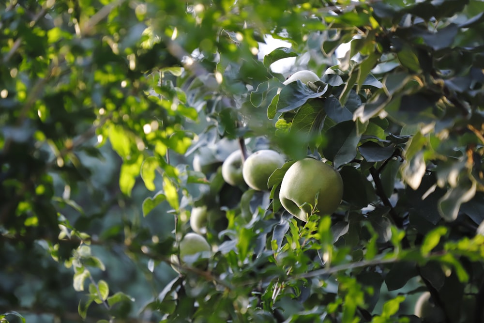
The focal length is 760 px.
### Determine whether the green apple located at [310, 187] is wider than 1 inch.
yes

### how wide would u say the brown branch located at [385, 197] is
0.3 inches

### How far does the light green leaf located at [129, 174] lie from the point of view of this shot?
31.0 inches

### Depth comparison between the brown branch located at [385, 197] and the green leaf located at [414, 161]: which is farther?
the brown branch

